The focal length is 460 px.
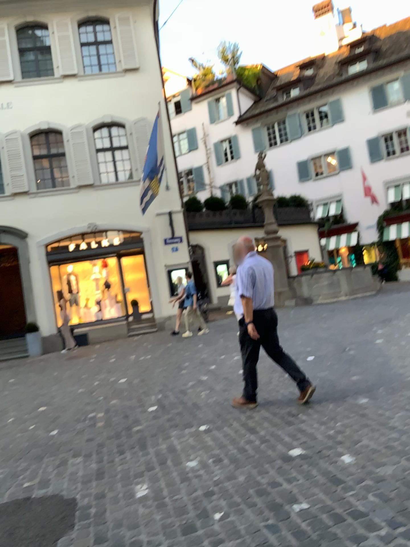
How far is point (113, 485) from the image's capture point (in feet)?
10.3

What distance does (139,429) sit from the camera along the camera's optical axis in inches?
164

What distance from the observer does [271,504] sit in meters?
2.59

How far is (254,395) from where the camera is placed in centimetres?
444

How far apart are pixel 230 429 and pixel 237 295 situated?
122 cm

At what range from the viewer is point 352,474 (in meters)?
2.77

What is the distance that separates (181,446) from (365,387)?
1.82m

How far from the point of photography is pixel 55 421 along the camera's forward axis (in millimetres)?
4848

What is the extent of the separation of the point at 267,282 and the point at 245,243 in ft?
1.40

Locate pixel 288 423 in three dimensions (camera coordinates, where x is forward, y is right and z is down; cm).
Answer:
(373, 69, 127)

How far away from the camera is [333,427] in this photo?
3502 mm

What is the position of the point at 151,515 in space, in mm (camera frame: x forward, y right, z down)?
(2689, -308, 1454)

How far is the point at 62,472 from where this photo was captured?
351cm

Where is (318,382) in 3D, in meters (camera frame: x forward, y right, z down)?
(4.55, 1.14, 1.14)

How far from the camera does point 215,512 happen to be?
102 inches
